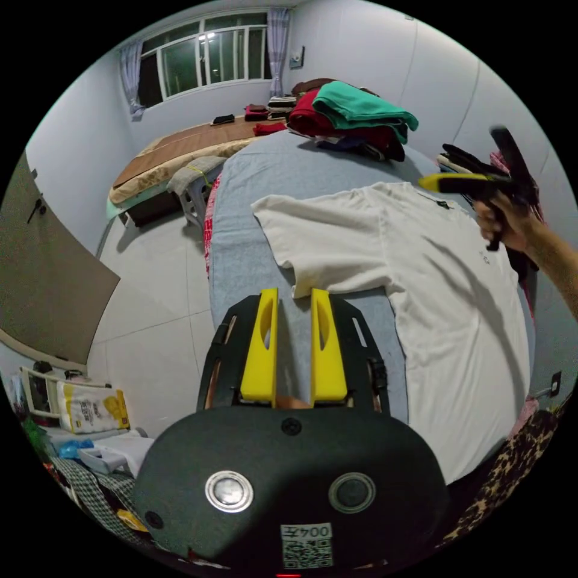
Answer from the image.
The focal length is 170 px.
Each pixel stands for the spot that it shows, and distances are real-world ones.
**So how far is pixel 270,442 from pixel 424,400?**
23.5 centimetres

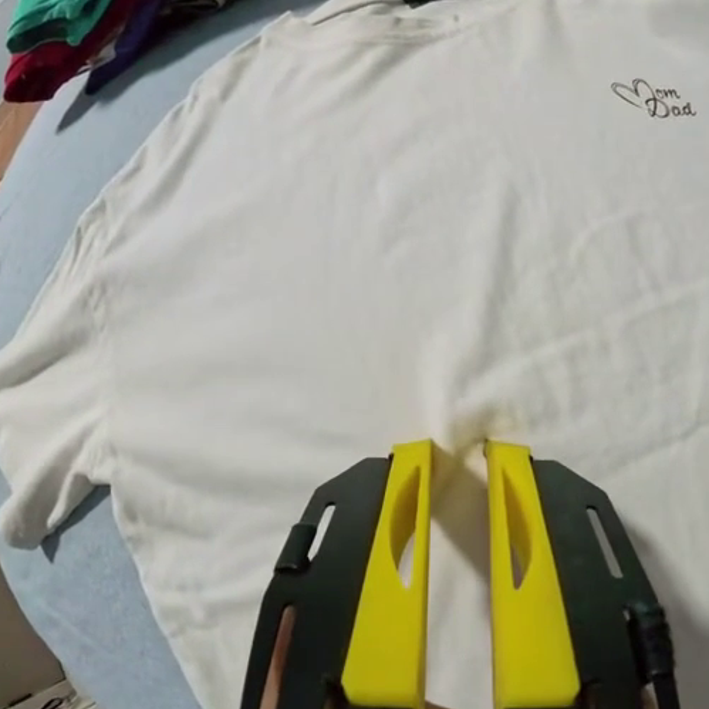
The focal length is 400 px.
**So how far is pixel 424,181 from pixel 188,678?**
34.3 centimetres

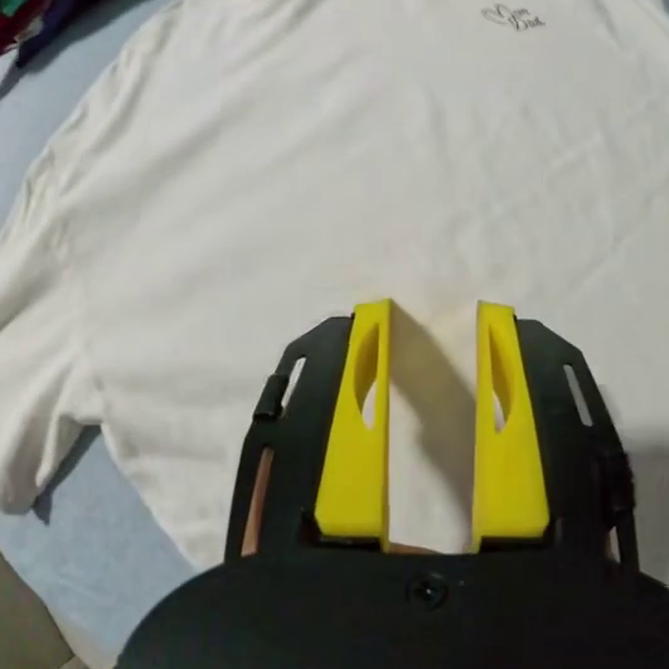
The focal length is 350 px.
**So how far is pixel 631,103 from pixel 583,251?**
16.5 centimetres

